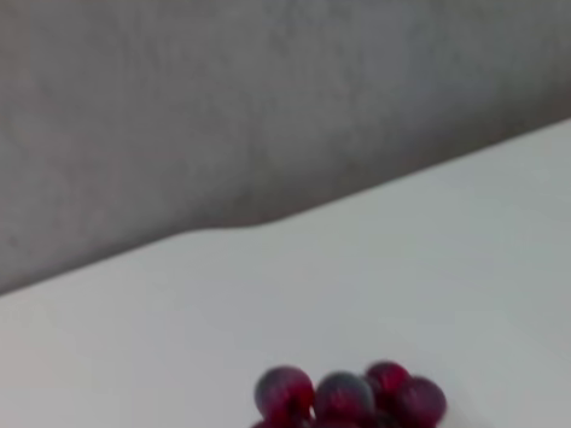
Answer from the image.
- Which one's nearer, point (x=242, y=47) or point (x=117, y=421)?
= point (x=117, y=421)
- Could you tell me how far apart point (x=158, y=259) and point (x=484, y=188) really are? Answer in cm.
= 18
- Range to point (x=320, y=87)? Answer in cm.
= 43
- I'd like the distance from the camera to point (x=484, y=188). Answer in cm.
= 40
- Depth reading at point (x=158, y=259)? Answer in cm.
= 42
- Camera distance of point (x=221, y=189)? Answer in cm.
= 44
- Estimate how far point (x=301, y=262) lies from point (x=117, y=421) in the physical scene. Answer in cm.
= 12
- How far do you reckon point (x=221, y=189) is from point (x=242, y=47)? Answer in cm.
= 9
